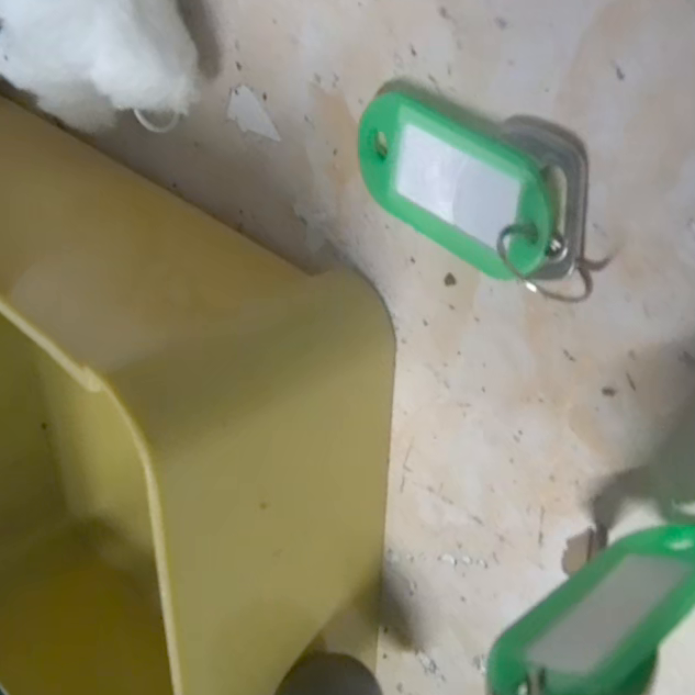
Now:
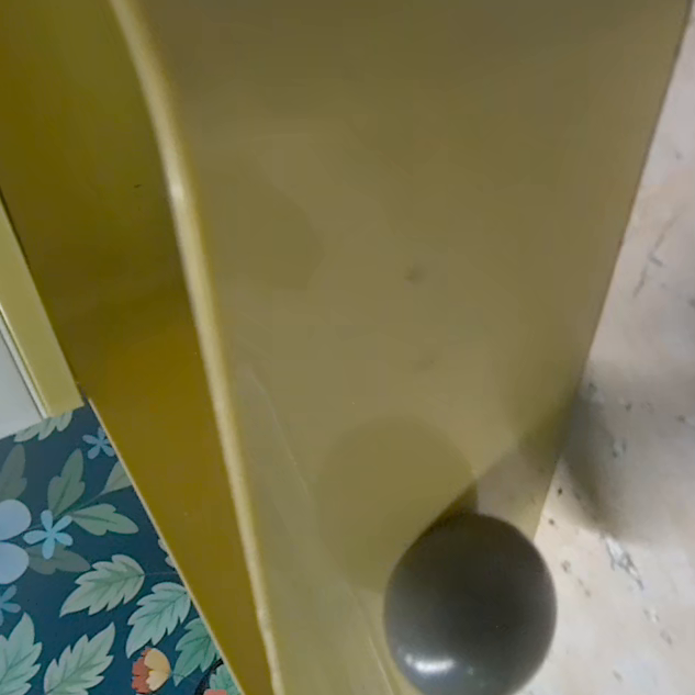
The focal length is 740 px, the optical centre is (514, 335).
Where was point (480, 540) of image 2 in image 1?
[329, 667]
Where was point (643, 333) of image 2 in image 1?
[409, 512]
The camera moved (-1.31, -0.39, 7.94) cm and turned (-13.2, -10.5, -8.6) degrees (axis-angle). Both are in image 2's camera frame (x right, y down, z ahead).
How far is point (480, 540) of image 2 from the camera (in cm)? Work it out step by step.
In image 1: (329, 667)
Lens distortion: small, but non-square pixels can throw off triangulation
Estimated depth ~ 11.5 cm
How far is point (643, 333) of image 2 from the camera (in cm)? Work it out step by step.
In image 1: (409, 512)
Lens distortion: small, but non-square pixels can throw off triangulation
Estimated depth ~ 10.8 cm
